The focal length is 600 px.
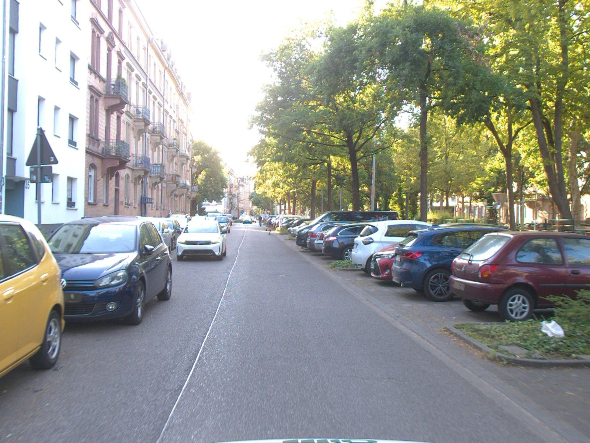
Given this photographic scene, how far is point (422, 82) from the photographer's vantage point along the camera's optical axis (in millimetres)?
20098

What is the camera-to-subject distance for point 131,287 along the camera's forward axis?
8.11 meters

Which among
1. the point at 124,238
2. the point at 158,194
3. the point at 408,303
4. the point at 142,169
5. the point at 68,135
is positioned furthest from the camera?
the point at 158,194

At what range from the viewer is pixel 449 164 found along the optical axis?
150 ft

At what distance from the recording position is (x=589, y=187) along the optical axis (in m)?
67.2

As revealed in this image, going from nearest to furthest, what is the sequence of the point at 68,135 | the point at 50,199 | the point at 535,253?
the point at 535,253
the point at 50,199
the point at 68,135

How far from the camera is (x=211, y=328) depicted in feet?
27.2

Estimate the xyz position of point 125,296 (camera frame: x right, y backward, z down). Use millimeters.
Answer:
(-2270, -8014, 959)

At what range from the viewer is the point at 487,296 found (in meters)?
9.24

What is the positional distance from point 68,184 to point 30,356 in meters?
25.9

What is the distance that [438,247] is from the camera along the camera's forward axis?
1194cm

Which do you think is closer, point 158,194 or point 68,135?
point 68,135

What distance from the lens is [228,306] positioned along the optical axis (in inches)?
416

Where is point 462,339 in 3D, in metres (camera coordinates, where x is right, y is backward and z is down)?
(2.22, -7.88, 1.48)

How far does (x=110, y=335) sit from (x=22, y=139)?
18.6 m

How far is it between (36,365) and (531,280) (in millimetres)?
7085

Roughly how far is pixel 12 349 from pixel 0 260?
0.74 m

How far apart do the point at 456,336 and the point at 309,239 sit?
1969 centimetres

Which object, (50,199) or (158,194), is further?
(158,194)

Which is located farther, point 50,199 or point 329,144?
point 329,144

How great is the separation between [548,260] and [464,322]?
1954 millimetres

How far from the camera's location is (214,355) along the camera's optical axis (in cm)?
678

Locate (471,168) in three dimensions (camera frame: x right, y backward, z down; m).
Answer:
(13.79, -46.52, -3.99)
